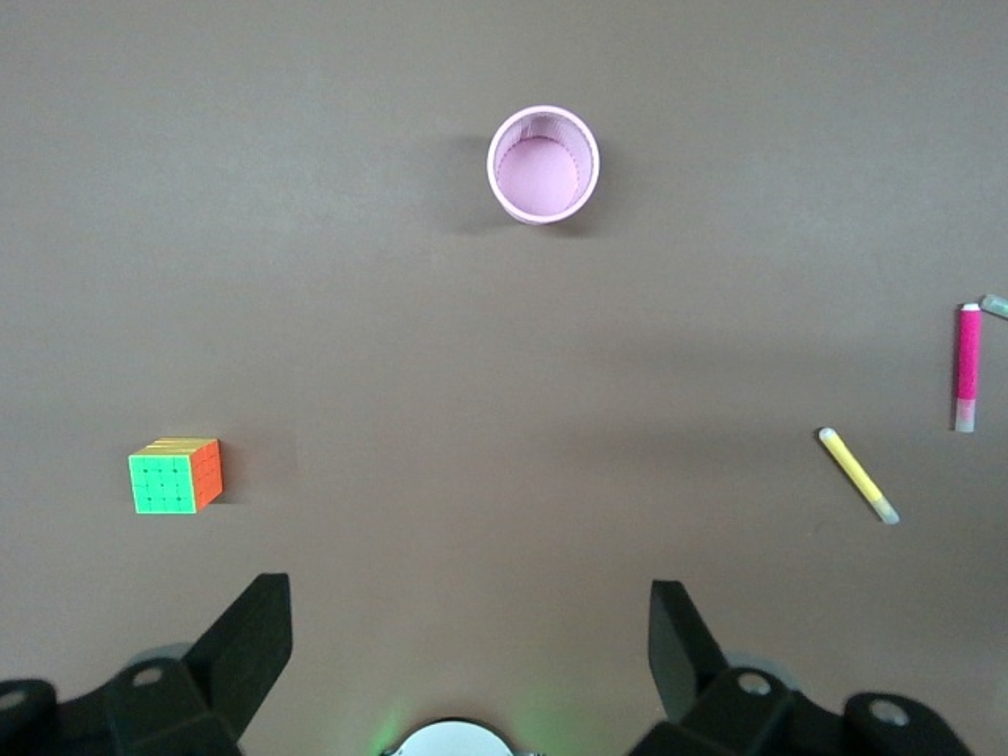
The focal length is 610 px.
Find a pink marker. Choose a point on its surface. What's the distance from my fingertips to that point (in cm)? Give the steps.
Where the fingertips would meet: at (470, 615), depth ≈ 16.4 cm
Pink marker: at (967, 378), depth ≈ 61.7 cm
Ahead = object depth - fingertip depth = 61.7 - 16.4 = 45.3 cm
Right of the fingertips ≈ 47.9 cm
Down from the fingertips ≈ -6.8 cm
Straight-line distance = √(ahead² + right² + down²) = √(45.3² + 47.9² + (-6.8)²) = 66.3 cm
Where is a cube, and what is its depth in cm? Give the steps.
Position in the image: (177, 471)
Edges: (175, 438), (175, 512)
Size in pixels = 512 - 438 = 74 px
Physical size ≈ 7.5 cm
Distance = focal length × physical size / size in pixels = 610 × 7.5 / 74 = 61.8 cm
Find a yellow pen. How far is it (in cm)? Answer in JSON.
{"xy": [830, 440], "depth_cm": 62.8}
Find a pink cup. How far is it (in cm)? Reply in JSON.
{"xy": [544, 150], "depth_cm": 57.4}
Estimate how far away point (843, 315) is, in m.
0.611
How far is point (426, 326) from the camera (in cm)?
61.1
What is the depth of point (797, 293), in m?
0.606
